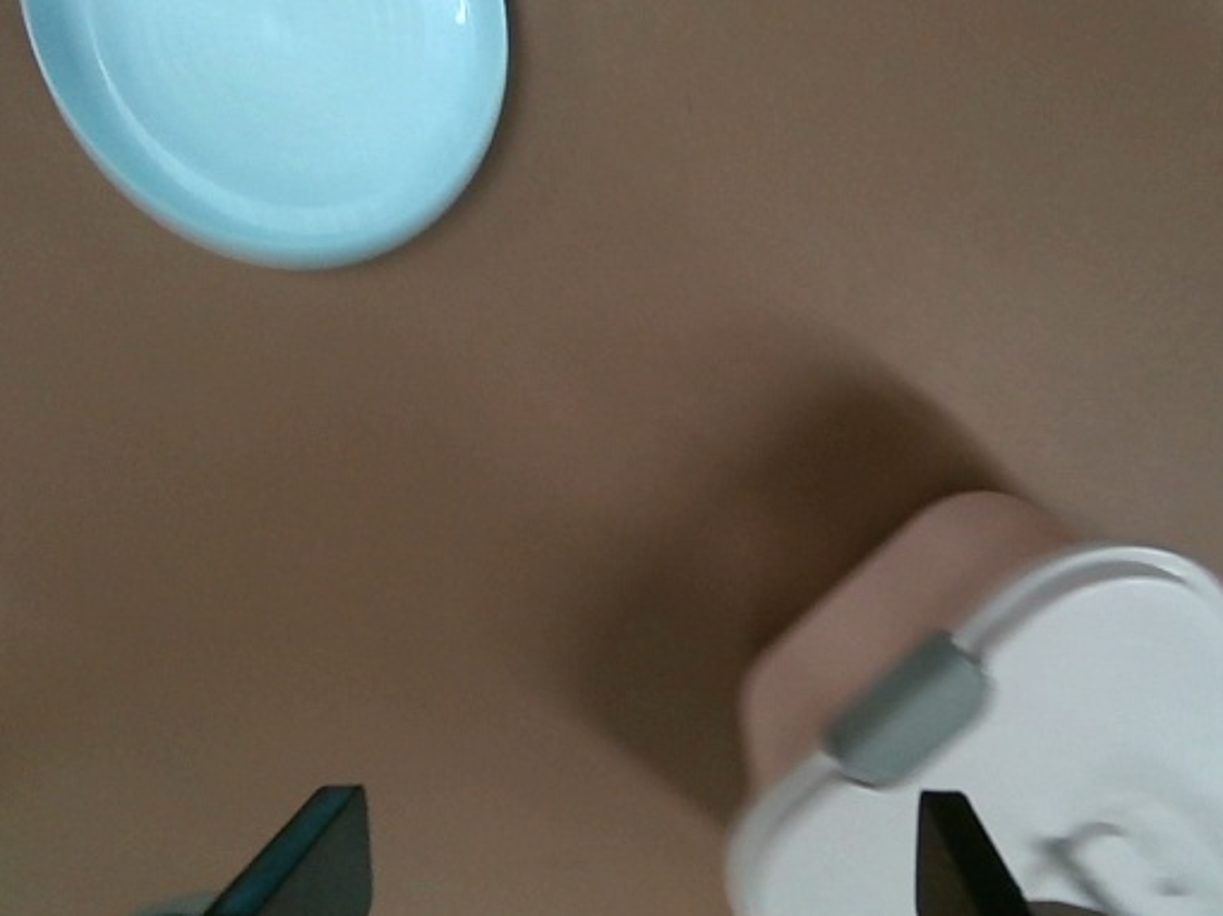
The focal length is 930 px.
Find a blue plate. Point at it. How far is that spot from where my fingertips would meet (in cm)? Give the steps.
Where the fingertips would meet: at (642, 841), depth ≈ 16.4 cm
Blue plate: at (264, 63), depth ≈ 38.3 cm
Ahead = object depth - fingertip depth = 38.3 - 16.4 = 21.9 cm
Right of the fingertips ≈ -17.1 cm
Down from the fingertips ≈ -24.0 cm
Total distance = √(ahead² + right² + down²) = √(21.9² + (-17.1)² + (-24.0)²) = 36.7 cm
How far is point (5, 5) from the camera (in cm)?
37.0
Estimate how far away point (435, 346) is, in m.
0.437
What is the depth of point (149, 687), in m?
0.479
